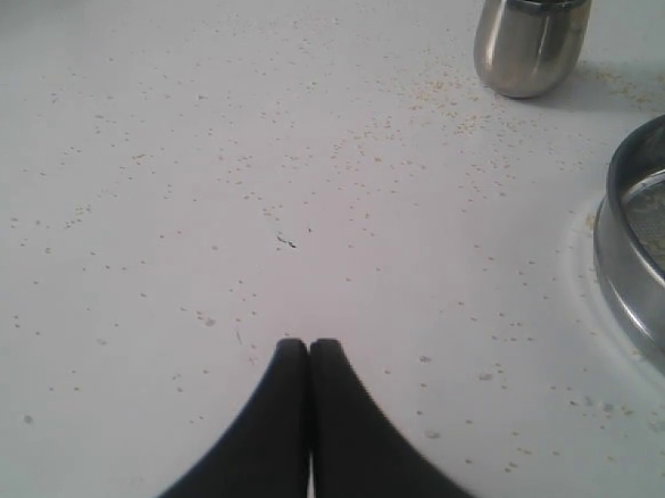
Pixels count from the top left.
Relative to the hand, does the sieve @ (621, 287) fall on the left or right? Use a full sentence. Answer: To center on the sieve @ (621, 287), the arm must translate right.
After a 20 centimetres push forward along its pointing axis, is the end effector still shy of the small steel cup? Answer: yep
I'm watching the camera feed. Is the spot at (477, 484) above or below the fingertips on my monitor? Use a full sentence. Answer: The spot at (477, 484) appears below the fingertips in the 2D image.
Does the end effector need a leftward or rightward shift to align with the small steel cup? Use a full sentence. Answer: Horizontally, the small steel cup is offset from the gripper to the right.
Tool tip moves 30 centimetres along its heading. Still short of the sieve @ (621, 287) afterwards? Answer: nope
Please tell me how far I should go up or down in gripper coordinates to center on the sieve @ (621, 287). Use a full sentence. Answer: The up/down offset of the sieve @ (621, 287) from the tool axis, in gripper coordinates, is 4.8 centimetres down.
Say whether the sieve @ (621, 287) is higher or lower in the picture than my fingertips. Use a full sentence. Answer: The sieve @ (621, 287) is higher in the picture.
